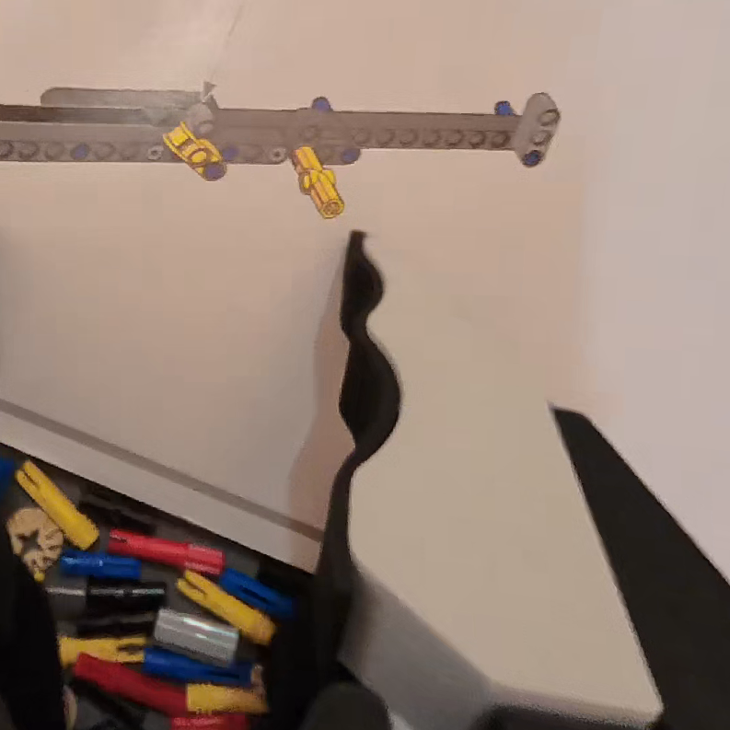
Would the spot at column 73, row 655 be farther from the viewpoint than the spot at column 654, row 325?
no
How far does the spot at column 422, row 23 sit from the spot at column 73, row 655? I need it in millimeters. Digits only.
151
What is the distance between the spot at column 422, row 221 and the spot at column 463, row 548, measured point to point? I need it in millimeters. Digits only.
99
